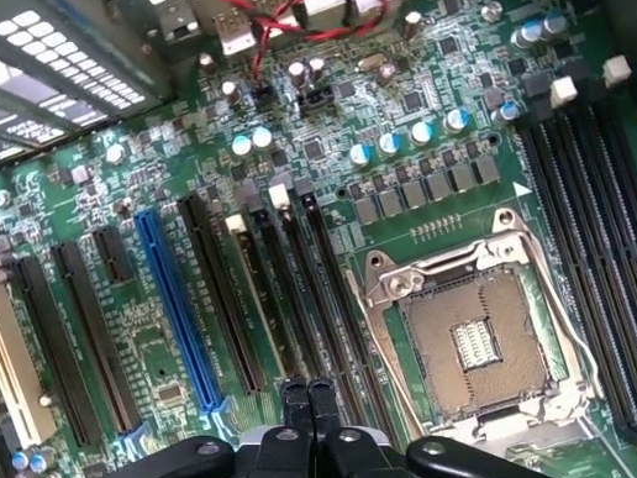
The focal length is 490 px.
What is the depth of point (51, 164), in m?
0.22
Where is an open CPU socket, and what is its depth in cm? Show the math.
Position in the image: (479, 341)
Edge pixels: (447, 250), (515, 443)
Apparent size = sqrt((515 - 447)**2 + (443 - 250)**2) = 205 px
Real size ~ 8.5 cm
Distance from the camera = focal length * real size / apparent size = 490 * 8.5 / 205 = 20.3 cm
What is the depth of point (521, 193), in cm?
20.2
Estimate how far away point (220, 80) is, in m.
0.21
